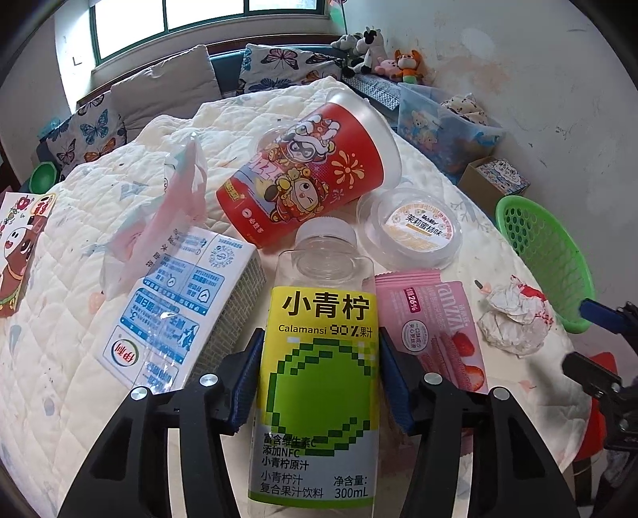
the depth at point <313, 346>?
A) 60 millimetres
B) 99 millimetres
Answer: B
Identify whichever of point <279, 159> and point <274, 472> lies farther from the camera.
A) point <279, 159>
B) point <274, 472>
Answer: A
Which has the larger depth value, point <225, 320> or point <345, 165>?
A) point <345, 165>
B) point <225, 320>
Answer: A
Please tell me the depth of point <196, 205> as seen from the camera.
A) 251 millimetres
B) 142 millimetres
C) 80 millimetres
Answer: B
